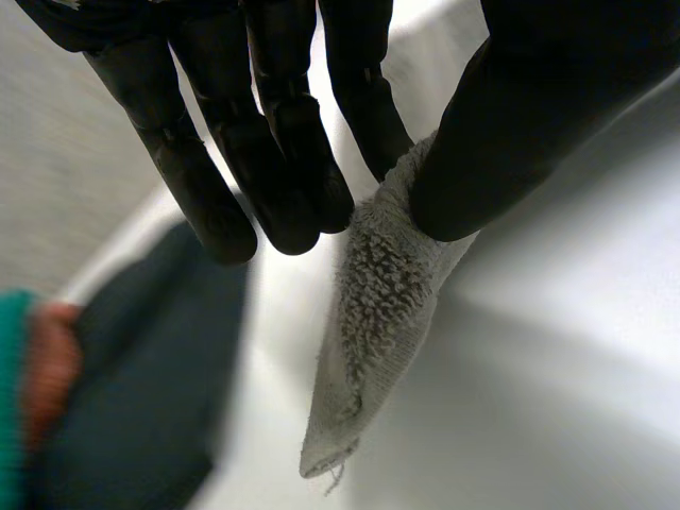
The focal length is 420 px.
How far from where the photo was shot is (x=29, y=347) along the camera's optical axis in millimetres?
266

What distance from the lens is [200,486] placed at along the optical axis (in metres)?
0.190

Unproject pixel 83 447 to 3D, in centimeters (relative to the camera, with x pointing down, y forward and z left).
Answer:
(10.3, 22.4, 14.0)

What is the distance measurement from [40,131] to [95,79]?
0.292ft

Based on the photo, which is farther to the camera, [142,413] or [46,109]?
[46,109]

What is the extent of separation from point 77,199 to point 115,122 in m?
0.108

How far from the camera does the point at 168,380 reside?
0.785ft

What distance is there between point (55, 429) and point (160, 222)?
10.87 inches

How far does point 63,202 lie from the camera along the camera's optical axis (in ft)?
1.682

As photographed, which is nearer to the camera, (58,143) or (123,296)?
(123,296)

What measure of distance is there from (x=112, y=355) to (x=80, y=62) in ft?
1.308

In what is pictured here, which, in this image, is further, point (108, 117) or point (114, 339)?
point (108, 117)

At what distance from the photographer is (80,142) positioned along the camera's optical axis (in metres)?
0.510

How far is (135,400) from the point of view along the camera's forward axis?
23.7 centimetres

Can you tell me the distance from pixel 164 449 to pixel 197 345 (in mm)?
62

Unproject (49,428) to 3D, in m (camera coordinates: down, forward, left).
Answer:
(0.101, 0.244, 0.172)

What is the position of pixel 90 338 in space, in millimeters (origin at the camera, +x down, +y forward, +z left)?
(60, 308, 186)

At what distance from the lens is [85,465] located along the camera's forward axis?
0.216 m

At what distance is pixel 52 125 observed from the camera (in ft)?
1.607

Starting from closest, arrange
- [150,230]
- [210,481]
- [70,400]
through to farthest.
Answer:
[210,481] → [70,400] → [150,230]

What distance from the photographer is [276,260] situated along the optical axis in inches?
10.65

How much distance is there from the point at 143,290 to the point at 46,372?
0.262ft

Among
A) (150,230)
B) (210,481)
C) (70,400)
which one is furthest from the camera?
(150,230)
